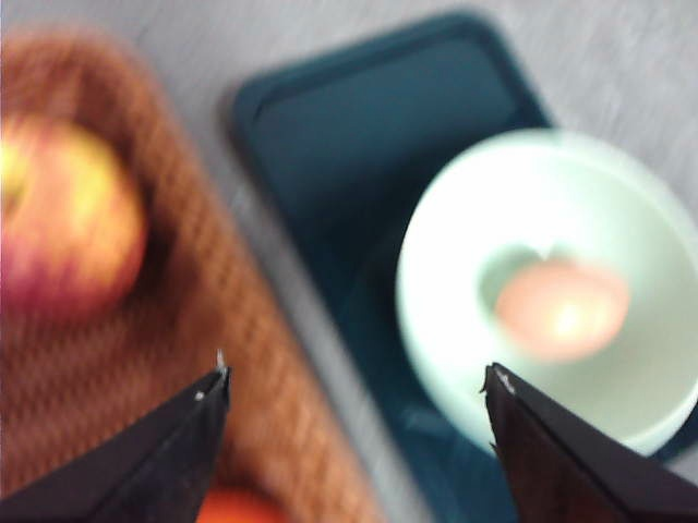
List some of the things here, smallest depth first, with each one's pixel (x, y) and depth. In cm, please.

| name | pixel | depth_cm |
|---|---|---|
| red yellow apple | [74, 224] | 16.1 |
| brown woven basket | [199, 290] | 19.3 |
| light green bowl | [542, 192] | 25.0 |
| brown egg | [561, 309] | 25.1 |
| dark blue tray | [346, 145] | 26.6 |

